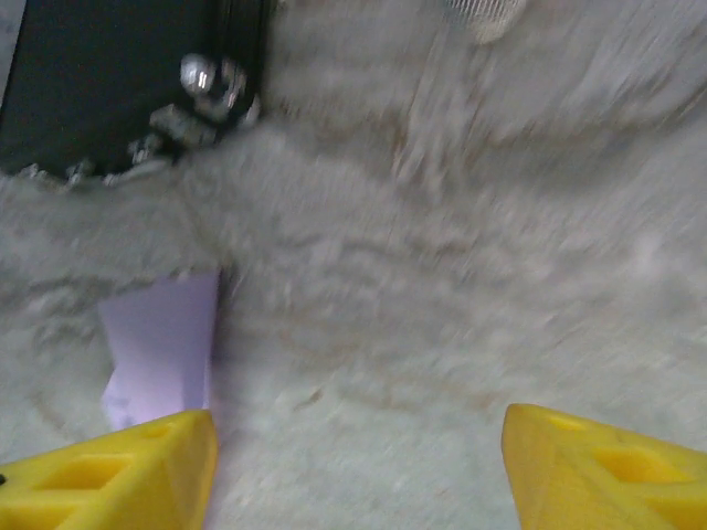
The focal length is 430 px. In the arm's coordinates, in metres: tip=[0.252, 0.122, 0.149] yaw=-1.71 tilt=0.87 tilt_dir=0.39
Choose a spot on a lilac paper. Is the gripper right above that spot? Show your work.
Lilac paper: at (158, 326)
Going straight down, the gripper lands at: (504, 404)
Error right in the image ≈ -0.216 m
Error up in the image ≈ 0.052 m
Image right, in the arm's axes = (cos(yaw), sin(yaw)) = (cos(-1.71), sin(-1.71)) = (-0.139, -0.990)
Image up, in the arm's axes = (-sin(yaw), cos(yaw)) = (0.990, -0.139)
Move = error right × image right + error up × image up = -0.216 × (-0.139, -0.990) + 0.052 × (0.990, -0.139) = (0.082, 0.207) m
New position = tip + move = (0.252, 0.122) + (0.082, 0.207) = (0.334, 0.329) m
Length of the move = √(0.082² + 0.207²) = 0.223 m
Lined up (within 0.02 m)? 0.223 ≥ 0.02, so no
